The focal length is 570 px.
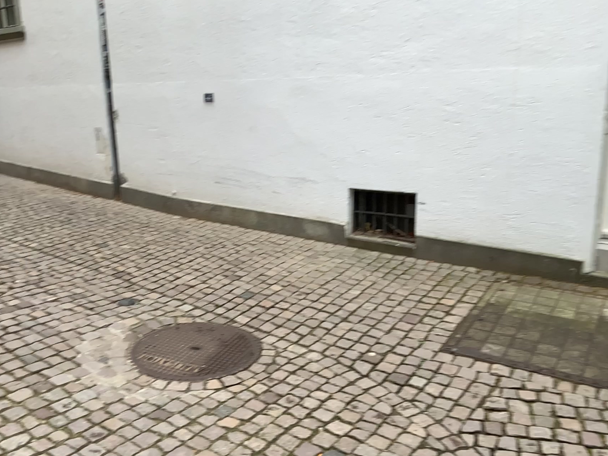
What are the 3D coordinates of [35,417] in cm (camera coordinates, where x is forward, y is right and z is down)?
(248, -117, 83)

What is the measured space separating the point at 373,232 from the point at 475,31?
1797 mm

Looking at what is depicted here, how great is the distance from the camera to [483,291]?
3.90 meters

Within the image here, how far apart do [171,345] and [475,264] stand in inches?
91.9

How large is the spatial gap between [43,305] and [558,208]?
3510 millimetres

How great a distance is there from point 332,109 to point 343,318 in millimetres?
1924

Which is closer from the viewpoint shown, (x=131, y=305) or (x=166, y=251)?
(x=131, y=305)

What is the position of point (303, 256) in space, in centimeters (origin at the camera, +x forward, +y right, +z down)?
(469, 0, 24)

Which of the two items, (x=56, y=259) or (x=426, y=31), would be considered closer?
(x=426, y=31)

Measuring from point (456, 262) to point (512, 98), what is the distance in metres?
1.27

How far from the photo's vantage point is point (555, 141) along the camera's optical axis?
3.86 meters

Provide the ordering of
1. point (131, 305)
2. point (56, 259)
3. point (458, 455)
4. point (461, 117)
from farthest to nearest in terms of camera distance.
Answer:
point (56, 259)
point (461, 117)
point (131, 305)
point (458, 455)

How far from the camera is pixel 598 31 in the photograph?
3.61m

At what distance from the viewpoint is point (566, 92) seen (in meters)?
3.77

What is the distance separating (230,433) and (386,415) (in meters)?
0.72

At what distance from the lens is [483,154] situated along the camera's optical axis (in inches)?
163

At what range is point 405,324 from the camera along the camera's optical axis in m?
3.52

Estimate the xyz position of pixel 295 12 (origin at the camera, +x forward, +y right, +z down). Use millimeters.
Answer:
(4775, -71, -1791)

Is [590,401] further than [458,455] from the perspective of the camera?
Yes

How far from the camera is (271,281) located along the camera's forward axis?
167 inches

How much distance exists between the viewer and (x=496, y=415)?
102 inches

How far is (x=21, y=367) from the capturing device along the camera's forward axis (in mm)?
2903

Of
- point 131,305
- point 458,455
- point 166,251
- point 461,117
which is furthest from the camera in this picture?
point 166,251
